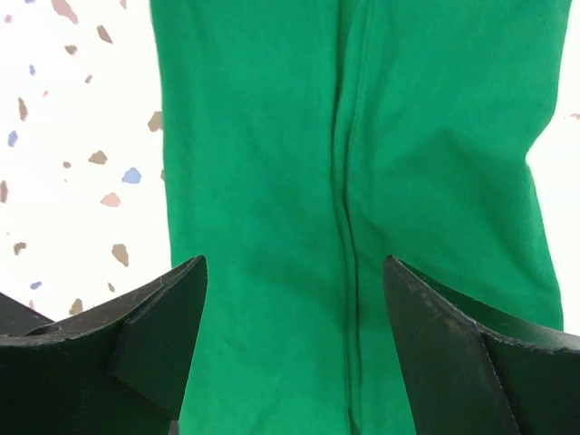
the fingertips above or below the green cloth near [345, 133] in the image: Below
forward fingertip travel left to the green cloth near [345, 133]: 0.068 m
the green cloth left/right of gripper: Right
